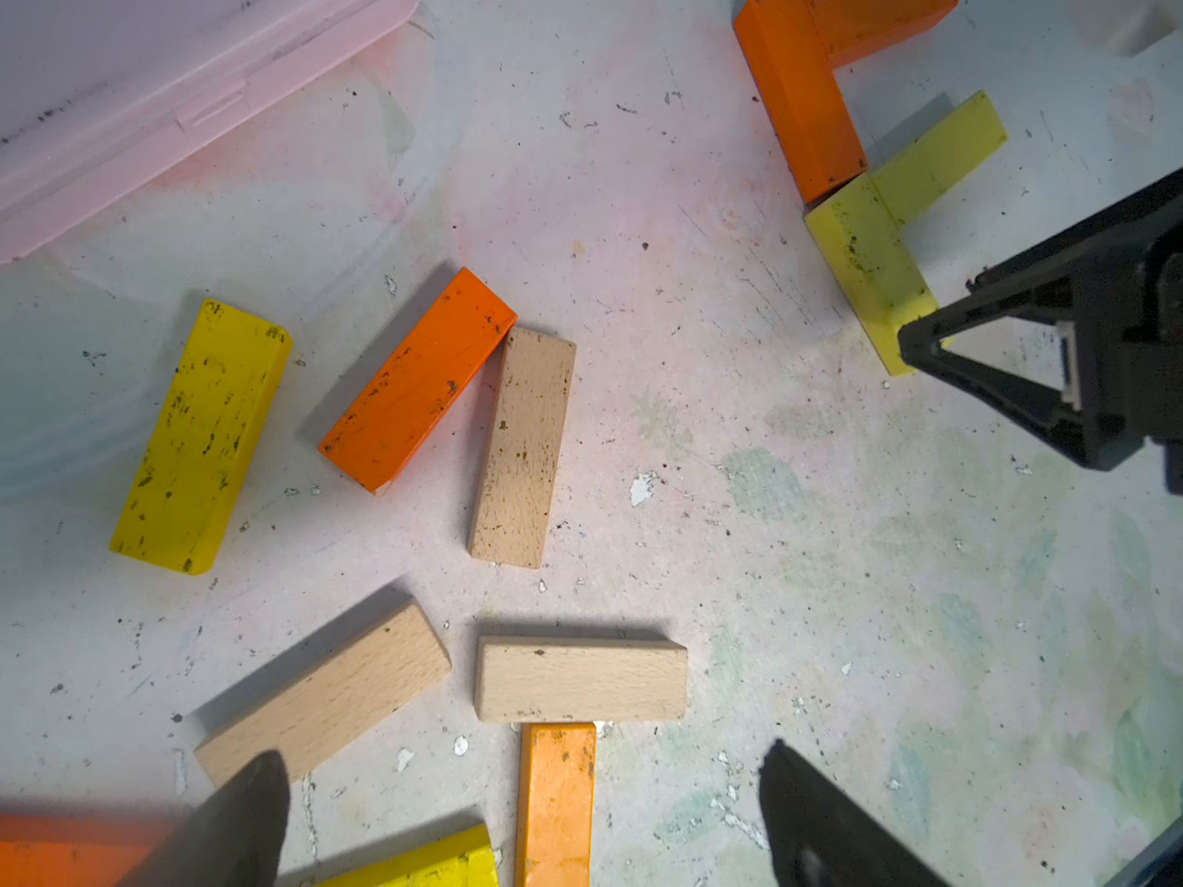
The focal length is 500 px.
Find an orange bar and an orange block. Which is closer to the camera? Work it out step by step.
Orange bar: at (778, 35), depth ≈ 22.8 cm
Orange block: at (388, 420), depth ≈ 18.9 cm
Depths: 18.9 < 22.8
Answer: orange block
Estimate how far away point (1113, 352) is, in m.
0.138
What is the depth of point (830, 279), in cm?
24.7
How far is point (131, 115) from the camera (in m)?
0.161
